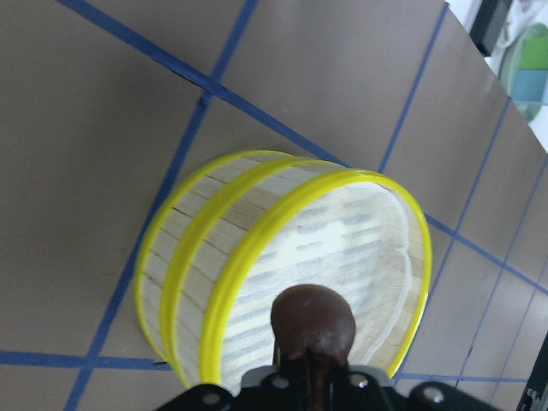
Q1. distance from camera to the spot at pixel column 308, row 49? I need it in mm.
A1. about 372mm

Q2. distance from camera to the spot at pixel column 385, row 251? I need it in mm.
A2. about 366mm

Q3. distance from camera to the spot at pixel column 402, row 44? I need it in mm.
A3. about 450mm

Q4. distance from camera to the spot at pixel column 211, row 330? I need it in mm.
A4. about 230mm

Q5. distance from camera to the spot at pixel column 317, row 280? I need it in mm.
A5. about 323mm

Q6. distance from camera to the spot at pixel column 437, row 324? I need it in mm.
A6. about 662mm

